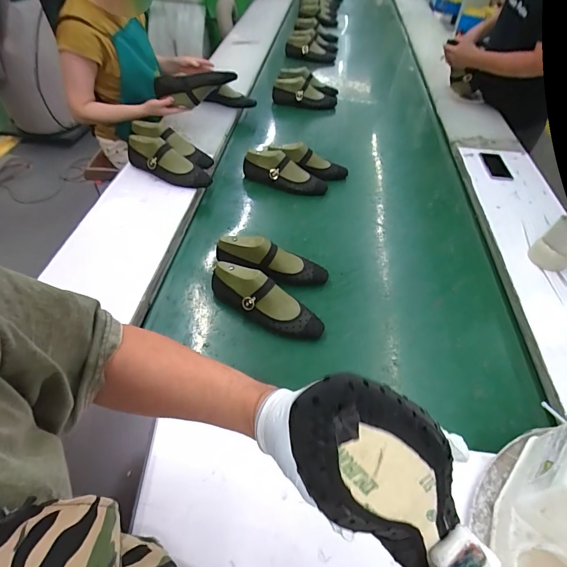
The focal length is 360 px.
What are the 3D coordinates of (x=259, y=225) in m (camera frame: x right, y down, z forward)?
(-0.071, -0.172, 1.089)

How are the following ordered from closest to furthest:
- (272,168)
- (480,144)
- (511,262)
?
1. (511,262)
2. (272,168)
3. (480,144)

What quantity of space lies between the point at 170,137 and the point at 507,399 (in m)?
1.144

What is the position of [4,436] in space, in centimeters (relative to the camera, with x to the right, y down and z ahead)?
(-16.9, 9.3, 22.1)

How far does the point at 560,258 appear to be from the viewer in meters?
0.913

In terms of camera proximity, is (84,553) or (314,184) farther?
(314,184)

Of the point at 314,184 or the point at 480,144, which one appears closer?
the point at 314,184

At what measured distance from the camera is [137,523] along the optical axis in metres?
0.519

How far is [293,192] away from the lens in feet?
3.903

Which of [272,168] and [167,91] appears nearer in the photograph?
[272,168]

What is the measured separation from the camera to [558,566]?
1.493ft

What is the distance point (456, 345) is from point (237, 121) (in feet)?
4.080

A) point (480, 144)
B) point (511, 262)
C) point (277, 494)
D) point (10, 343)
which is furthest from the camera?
point (480, 144)

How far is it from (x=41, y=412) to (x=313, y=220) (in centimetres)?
90.5

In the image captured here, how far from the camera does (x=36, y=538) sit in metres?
0.202

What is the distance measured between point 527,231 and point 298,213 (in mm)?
657

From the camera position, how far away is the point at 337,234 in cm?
106.5

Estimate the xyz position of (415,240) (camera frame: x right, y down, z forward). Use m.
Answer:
(0.392, -0.128, 1.078)

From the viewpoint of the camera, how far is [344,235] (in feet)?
3.469

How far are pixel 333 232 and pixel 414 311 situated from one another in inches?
13.28

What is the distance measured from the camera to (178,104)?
1.403 metres

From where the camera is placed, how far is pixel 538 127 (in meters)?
1.498

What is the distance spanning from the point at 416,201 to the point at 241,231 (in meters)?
0.590
